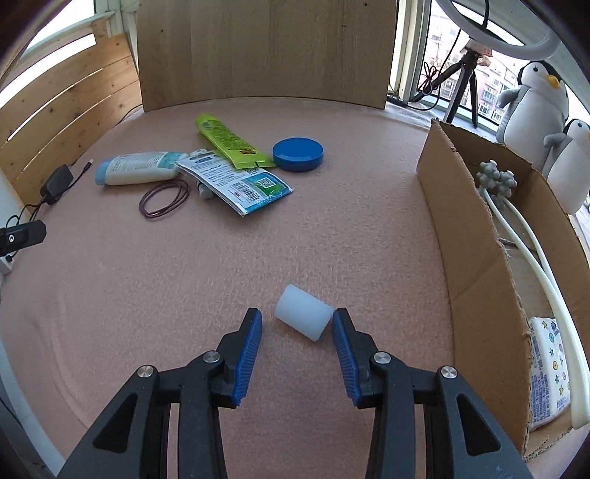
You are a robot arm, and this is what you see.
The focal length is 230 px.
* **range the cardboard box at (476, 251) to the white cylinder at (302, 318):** 106 millimeters.
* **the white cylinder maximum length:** 29 millimeters.
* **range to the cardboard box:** 100 millimeters.
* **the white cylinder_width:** 21 millimeters.
